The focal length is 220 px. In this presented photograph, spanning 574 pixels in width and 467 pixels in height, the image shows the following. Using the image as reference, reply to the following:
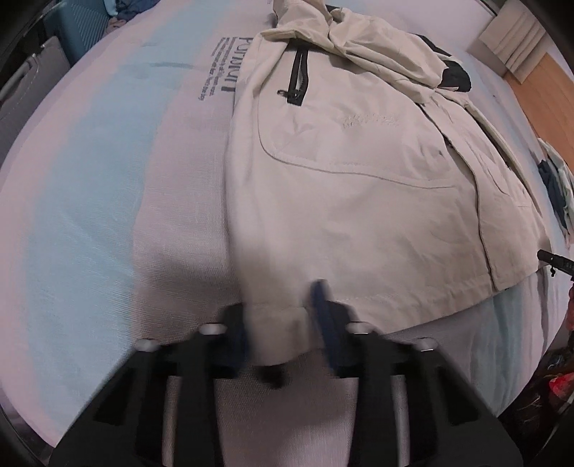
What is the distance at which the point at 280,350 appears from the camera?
108 millimetres

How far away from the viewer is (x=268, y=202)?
13.3cm

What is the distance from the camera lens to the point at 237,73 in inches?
7.64

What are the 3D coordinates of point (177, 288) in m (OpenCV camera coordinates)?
(-0.065, 0.031, 0.120)

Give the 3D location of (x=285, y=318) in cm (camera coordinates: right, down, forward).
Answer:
(0.1, 4.4, 11.3)

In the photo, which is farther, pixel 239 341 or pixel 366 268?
pixel 366 268

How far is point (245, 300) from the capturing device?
11.5 centimetres

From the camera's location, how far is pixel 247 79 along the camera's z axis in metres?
0.17

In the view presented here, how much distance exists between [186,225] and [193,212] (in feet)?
0.03

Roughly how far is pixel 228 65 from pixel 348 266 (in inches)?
10.34

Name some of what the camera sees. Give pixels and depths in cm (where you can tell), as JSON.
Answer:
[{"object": "cream jacket", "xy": [359, 187], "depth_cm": 15.4}, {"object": "bed sheet", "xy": [90, 216]}]

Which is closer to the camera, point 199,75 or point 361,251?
point 361,251

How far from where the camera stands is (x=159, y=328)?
0.11m

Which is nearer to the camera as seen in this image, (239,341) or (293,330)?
(239,341)

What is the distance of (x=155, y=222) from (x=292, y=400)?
0.15 metres

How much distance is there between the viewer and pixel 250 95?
0.16 metres

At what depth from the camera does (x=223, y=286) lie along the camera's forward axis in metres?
0.12

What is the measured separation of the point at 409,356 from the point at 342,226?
0.09 meters
